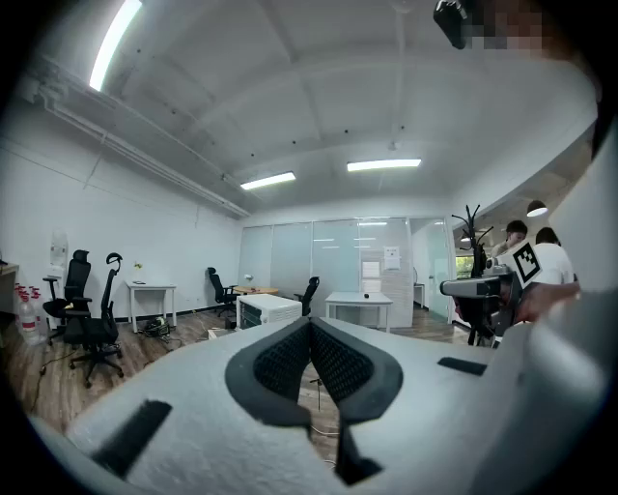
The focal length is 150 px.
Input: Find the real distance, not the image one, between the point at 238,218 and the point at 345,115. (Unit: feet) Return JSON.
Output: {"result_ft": 13.1}
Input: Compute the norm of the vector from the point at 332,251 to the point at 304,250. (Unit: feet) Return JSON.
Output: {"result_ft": 2.2}
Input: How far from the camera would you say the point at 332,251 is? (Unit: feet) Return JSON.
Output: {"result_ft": 10.7}
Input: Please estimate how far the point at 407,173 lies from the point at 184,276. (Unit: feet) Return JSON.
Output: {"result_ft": 19.1}
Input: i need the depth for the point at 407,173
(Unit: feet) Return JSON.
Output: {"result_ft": 9.9}
